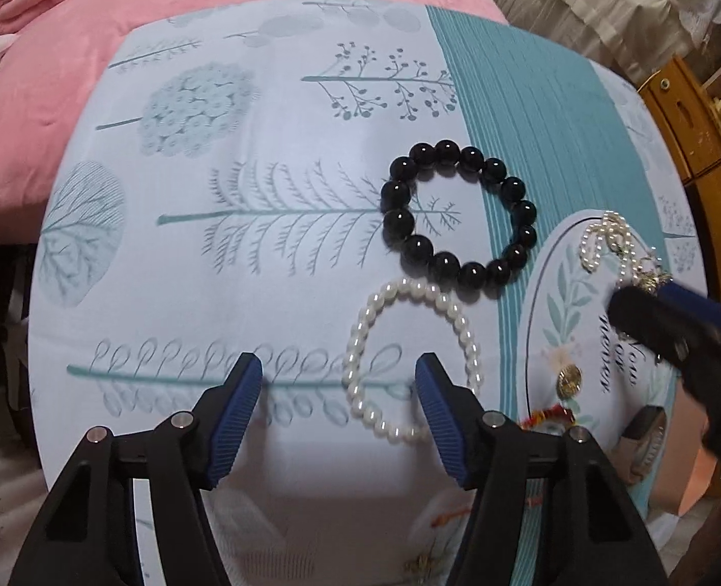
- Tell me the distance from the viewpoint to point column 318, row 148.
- Maybe 6.2 inches.
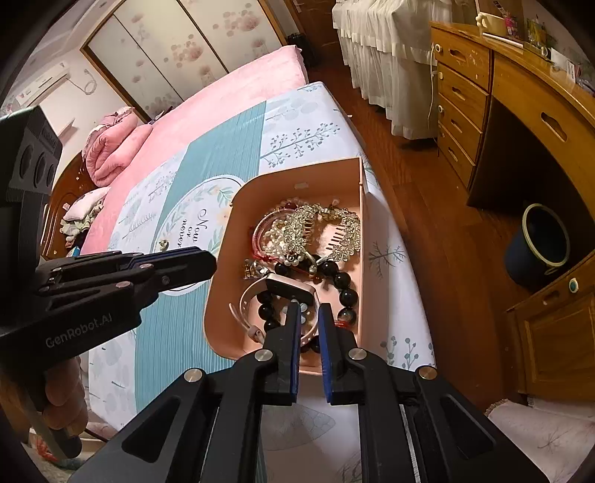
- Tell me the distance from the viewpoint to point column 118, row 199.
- Maybe 39.0 inches.
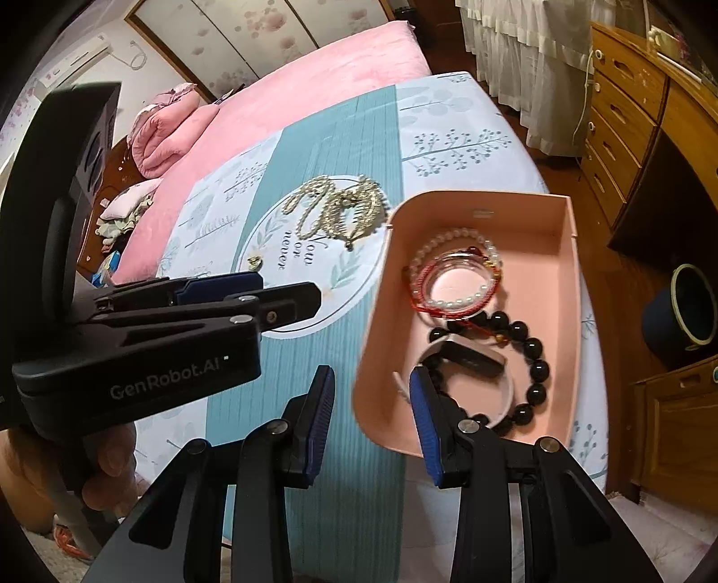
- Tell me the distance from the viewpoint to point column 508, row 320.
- Maybe 6.8 inches.
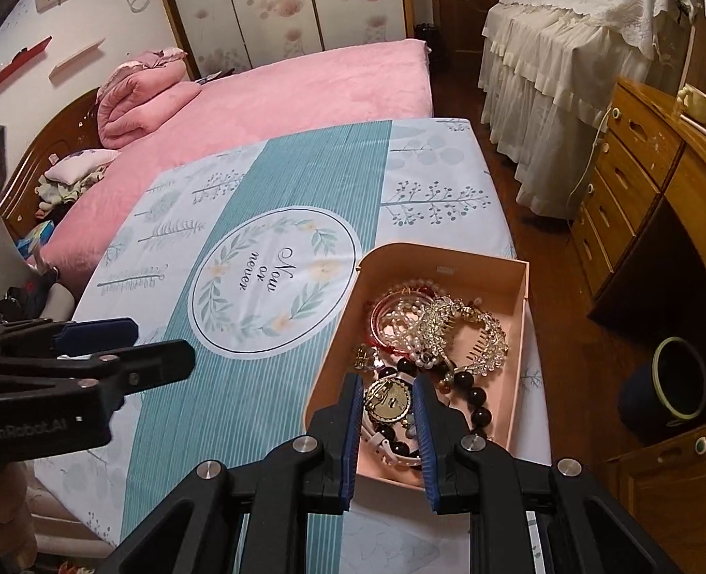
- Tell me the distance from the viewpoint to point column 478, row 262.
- Maybe 9.4 inches.
